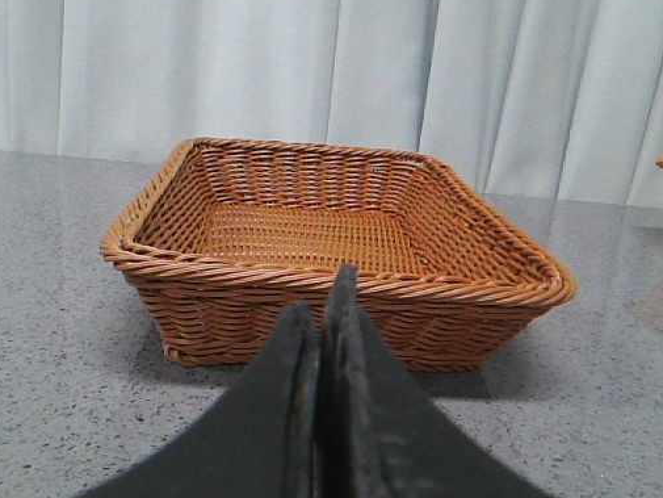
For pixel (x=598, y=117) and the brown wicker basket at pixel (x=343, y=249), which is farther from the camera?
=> Pixel (x=598, y=117)
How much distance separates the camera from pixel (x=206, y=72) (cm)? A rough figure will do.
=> 75 centimetres
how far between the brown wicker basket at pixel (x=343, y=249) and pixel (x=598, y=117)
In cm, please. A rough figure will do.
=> 46 centimetres
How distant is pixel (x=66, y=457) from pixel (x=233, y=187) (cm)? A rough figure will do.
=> 36 centimetres
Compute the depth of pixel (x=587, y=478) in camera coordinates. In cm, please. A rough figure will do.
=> 29 centimetres
